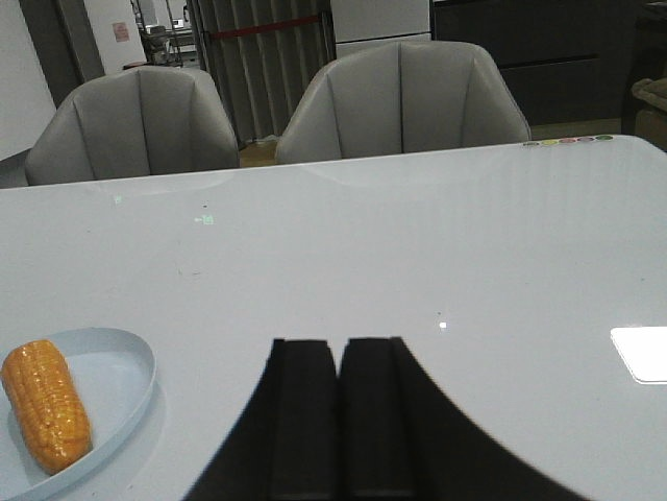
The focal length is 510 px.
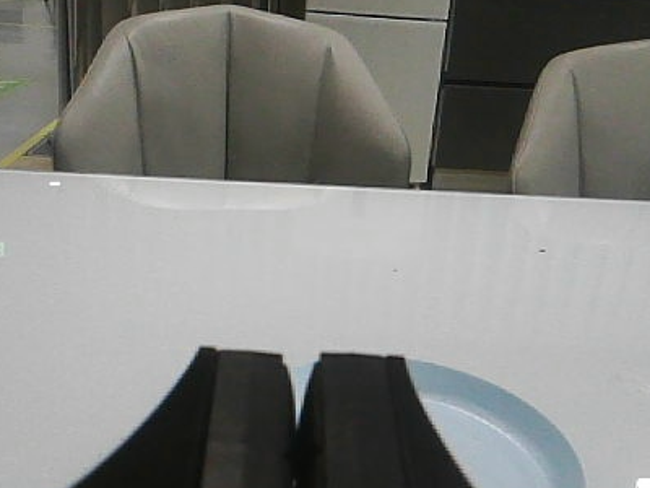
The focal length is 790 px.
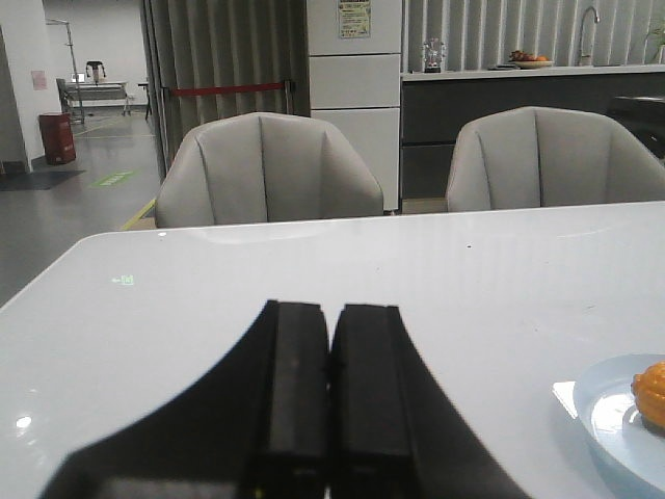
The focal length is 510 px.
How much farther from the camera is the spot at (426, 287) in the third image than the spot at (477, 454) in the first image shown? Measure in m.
0.570 metres
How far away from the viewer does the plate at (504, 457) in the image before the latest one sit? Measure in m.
approx. 0.455 metres
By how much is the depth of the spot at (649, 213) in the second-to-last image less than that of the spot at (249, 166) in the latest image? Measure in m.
0.261 metres
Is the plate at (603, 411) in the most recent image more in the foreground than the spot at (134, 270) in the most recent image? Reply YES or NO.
YES
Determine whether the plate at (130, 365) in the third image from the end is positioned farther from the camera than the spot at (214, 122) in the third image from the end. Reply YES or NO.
NO
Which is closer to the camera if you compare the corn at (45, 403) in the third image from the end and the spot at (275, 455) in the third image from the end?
the spot at (275, 455) in the third image from the end
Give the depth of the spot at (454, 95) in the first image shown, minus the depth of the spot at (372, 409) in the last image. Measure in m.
0.910 metres
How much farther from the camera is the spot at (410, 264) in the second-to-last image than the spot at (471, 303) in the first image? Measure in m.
0.262 metres
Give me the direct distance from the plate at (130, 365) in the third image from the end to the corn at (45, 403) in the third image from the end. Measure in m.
approx. 0.094 metres
